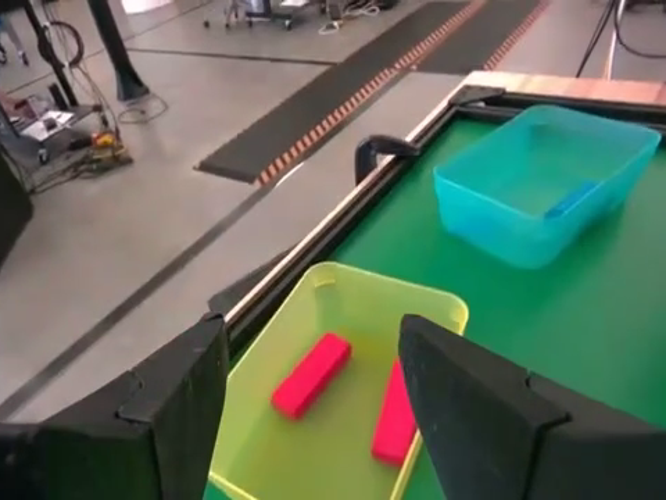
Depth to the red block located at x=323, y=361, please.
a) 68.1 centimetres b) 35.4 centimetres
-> b
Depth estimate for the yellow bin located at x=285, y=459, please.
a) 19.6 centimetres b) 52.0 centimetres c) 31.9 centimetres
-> c
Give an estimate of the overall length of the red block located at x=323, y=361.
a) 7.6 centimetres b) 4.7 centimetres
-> a
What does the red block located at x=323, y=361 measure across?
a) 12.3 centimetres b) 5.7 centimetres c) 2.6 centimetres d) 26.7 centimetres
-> c
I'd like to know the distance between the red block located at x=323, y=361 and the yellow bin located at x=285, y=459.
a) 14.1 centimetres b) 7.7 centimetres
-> b
